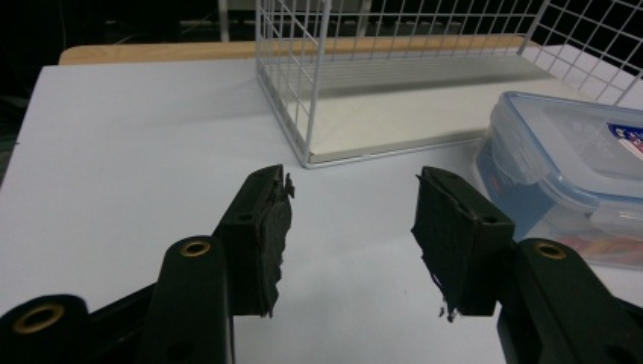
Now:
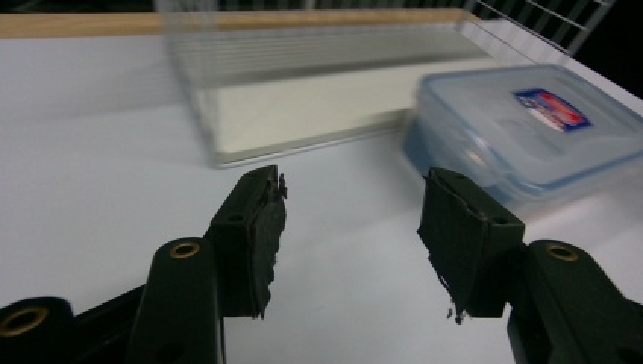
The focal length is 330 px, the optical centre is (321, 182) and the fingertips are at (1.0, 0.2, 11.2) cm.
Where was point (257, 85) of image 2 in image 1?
[338, 99]
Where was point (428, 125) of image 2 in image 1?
[497, 133]
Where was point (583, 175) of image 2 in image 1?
out of view
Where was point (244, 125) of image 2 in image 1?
[328, 132]
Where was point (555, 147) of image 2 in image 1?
[632, 173]
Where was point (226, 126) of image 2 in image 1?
[312, 133]
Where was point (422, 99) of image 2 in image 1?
[489, 113]
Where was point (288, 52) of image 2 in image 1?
[362, 72]
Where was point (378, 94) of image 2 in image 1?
[447, 109]
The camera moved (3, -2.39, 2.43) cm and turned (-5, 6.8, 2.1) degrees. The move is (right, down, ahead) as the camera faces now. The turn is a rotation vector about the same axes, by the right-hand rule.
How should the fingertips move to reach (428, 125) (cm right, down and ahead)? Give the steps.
In image 1: (497, 133)
Lens distortion: small
With the camera's turn undone = (497, 133) rotated by (5, -6.8, -2.1) degrees = (450, 101)
Shift in y = 101 - 125 = -24 px
Pixels from centre = 101 - 182 = -81 px
Depth = (focal length * move down - pixels from centre * move ahead) / shift = (330 * (-2.39) - (-81) * 2.43) / (-24) = (-788.7 - (-196.83)) / (-24) = -591.87 / (-24) = 24.7 cm
Right of the camera = (x - centre x) * depth / focal length = (428 - 321) * 24.7 / 330 = 8.0 cm
Down from the camera = (y - centre y) * depth / focal length = (125 - 182) * 24.7 / 330 = -4.3 cm
From the fingertips = (right, down, depth) - fingertips = (8.0, -4.3, 24.7) - (1.0, 0.2, 11.2) = (7.0, -4.5, 13.5) cm
Between the fingers? no
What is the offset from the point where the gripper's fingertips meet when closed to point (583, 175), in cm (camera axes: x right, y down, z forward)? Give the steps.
In image 1: out of view, so can't triangulate
Depth: about 20.9 cm
Right of the camera = (x - centre x) * depth / focal length = (583 - 321) * 20.9 / 330 = 16.6 cm
Down from the camera = (y - centre y) * depth / focal length = (175 - 182) * 20.9 / 330 = -0.4 cm
From the fingertips = (right, down, depth) - fingertips = (16.6, -0.4, 20.9) - (1.0, 0.2, 11.2) = (15.6, -0.6, 9.7) cm
Between the fingers? no
